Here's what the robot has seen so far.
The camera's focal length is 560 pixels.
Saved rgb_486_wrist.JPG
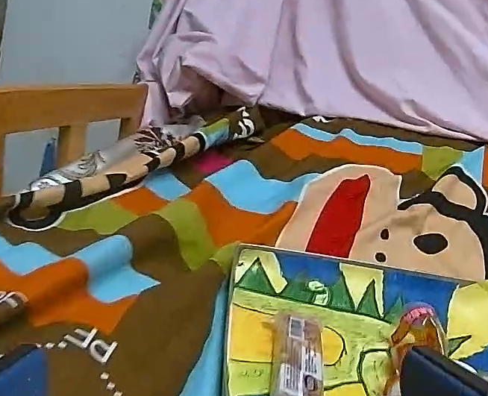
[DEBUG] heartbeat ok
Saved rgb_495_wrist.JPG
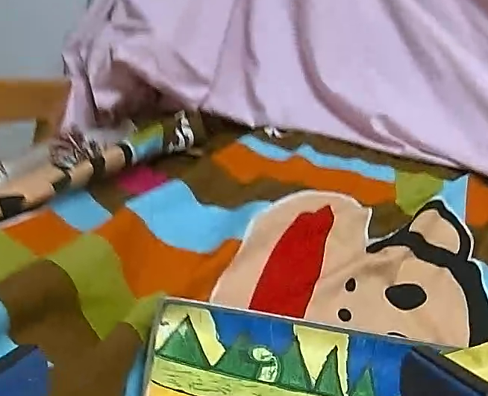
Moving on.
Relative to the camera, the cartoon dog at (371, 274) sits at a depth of 22 in.
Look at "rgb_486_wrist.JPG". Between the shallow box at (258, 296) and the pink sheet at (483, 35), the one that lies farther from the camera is the pink sheet.
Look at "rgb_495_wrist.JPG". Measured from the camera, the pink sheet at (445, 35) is 30 in away.
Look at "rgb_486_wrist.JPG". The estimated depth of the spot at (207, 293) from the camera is 19 in.
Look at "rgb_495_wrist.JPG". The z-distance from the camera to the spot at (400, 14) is 31 in.
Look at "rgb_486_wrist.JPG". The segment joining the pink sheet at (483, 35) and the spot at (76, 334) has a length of 32 in.
